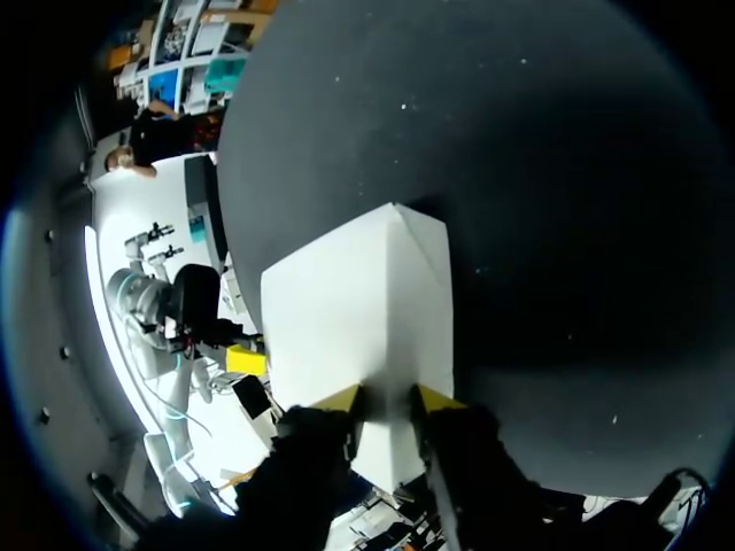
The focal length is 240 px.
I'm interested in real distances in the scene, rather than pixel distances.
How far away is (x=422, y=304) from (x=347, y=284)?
0.127 feet

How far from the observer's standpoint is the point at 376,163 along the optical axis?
144mm

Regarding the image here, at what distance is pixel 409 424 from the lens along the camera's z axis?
0.105 m

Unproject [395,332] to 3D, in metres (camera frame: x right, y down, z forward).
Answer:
(0.005, 0.016, 0.103)

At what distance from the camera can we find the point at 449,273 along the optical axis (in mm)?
126

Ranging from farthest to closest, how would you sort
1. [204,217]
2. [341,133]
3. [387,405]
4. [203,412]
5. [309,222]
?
[203,412] > [204,217] > [309,222] > [341,133] > [387,405]

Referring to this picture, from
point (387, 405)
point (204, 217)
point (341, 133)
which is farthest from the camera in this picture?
point (204, 217)

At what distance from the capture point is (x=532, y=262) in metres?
0.097

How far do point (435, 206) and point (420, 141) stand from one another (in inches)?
1.55

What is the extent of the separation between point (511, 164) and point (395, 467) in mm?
157

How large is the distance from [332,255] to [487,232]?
8.4 centimetres

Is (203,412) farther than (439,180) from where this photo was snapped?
Yes

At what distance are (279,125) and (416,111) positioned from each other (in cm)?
20.8

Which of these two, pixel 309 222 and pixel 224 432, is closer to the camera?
pixel 309 222

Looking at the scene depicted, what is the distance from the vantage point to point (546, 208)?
8.4cm

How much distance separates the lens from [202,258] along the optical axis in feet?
8.036

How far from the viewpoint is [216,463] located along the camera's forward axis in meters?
2.062

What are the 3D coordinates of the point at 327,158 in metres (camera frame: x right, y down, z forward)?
(-0.047, -0.114, 0.177)

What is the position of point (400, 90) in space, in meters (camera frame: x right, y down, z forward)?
(0.010, -0.125, 0.108)

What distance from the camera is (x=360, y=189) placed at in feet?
0.534

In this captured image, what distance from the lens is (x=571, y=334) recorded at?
9.0cm

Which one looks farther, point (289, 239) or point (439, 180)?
point (289, 239)

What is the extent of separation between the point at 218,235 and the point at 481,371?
4.572ft
